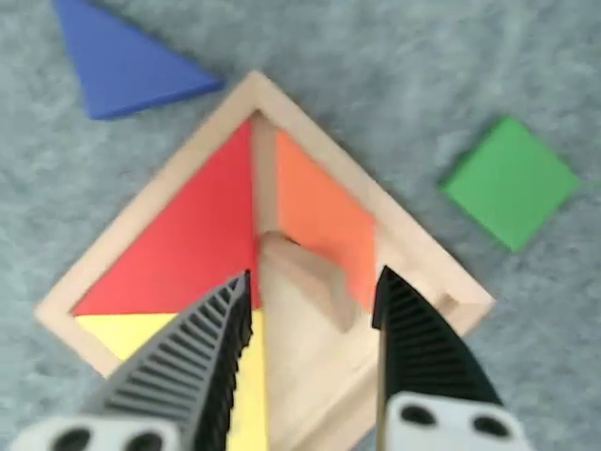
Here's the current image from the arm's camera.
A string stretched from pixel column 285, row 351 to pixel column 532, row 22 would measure 15 cm.
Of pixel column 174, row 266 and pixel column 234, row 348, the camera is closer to pixel column 234, row 348.
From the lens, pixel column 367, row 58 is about 15 cm away.
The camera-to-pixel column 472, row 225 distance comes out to 16 cm.
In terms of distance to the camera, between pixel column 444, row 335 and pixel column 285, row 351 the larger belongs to pixel column 285, row 351.
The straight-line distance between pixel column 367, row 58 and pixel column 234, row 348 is 11 cm.
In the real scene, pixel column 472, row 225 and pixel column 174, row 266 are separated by 11 cm, point to point.
